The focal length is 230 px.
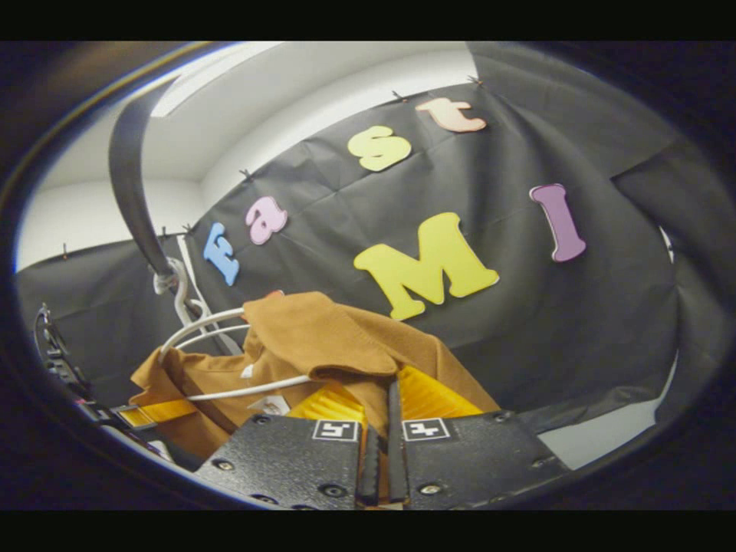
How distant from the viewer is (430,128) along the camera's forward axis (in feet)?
1.800

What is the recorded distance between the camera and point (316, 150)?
0.675 meters

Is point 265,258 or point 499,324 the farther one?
point 265,258

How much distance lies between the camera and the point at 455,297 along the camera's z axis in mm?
643

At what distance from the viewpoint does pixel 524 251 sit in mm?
533

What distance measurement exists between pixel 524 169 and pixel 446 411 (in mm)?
730

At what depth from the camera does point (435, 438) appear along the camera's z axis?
0.182 feet

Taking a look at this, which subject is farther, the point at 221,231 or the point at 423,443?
the point at 221,231

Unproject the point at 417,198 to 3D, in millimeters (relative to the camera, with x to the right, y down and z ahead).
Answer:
(135, -251, 609)

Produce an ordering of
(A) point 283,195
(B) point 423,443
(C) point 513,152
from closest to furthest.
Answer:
(B) point 423,443, (C) point 513,152, (A) point 283,195

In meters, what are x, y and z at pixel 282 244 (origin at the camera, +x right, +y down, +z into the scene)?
(-0.309, -0.132, 0.793)

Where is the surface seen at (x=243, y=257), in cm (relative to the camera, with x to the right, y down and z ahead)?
(-53.0, -9.7, 87.8)

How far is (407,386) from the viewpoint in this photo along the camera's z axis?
0.354 feet

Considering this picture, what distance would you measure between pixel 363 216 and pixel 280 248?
338 millimetres

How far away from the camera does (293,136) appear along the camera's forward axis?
2.279ft

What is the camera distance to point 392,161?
2.002ft

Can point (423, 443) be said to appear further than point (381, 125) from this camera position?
No

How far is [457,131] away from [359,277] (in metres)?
0.630

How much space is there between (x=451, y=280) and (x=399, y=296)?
167 mm

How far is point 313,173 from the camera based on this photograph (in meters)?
0.703

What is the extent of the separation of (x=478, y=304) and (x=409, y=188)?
1.410 feet

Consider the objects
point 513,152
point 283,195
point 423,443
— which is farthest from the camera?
point 283,195

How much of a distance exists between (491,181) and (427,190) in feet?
0.638
